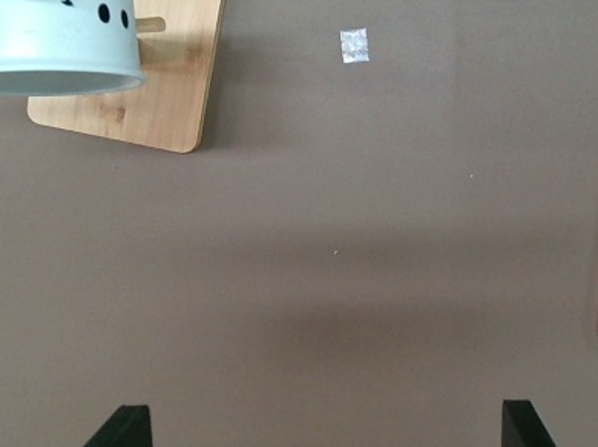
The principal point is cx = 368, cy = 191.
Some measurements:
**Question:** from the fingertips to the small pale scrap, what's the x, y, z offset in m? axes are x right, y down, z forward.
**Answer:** (-0.002, -0.198, 0.385)

